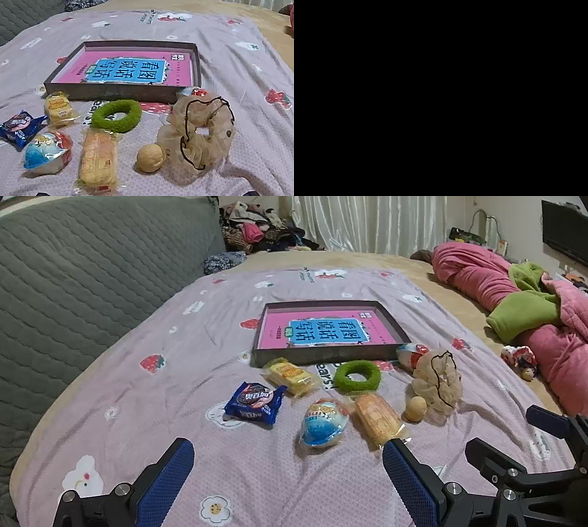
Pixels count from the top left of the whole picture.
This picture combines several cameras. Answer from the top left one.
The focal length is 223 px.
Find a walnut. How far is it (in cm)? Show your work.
Location: (151, 158)
Endpoints: (142, 173), (157, 144)
Span in pixels = √((157 - 142)² + (173 - 144)²) = 33 px
True span ≈ 3.8 cm
Depth = focal length · true span / span in pixels = 223 · 3.8 / 33 = 25.7 cm
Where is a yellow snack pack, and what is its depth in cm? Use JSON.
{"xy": [58, 108], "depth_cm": 34.3}
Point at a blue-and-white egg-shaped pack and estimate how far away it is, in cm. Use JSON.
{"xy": [47, 152], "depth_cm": 24.3}
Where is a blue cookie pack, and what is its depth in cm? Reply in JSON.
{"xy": [20, 129], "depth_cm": 30.2}
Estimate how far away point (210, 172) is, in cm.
25.9
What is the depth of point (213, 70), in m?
0.479
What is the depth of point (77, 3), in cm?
120.5
